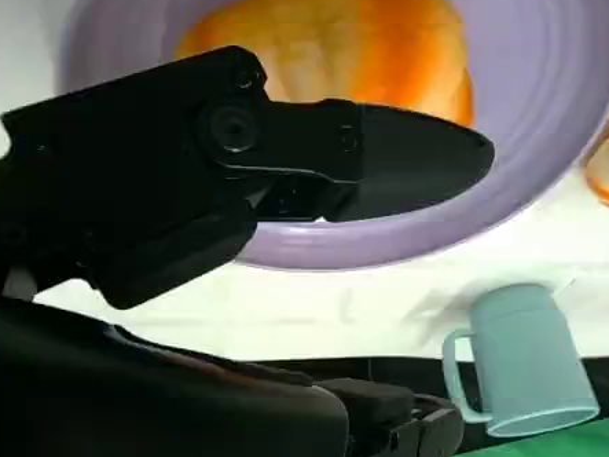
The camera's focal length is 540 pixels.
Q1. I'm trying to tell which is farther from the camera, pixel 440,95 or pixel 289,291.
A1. Checking pixel 440,95 against pixel 289,291, the farther from the camera turns out to be pixel 289,291.

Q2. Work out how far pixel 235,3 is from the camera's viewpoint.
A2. Pixel 235,3 has a depth from the camera of 19 cm.

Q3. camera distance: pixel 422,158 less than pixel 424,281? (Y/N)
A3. Y

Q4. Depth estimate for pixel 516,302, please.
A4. Looking through the camera, pixel 516,302 is about 37 cm away.

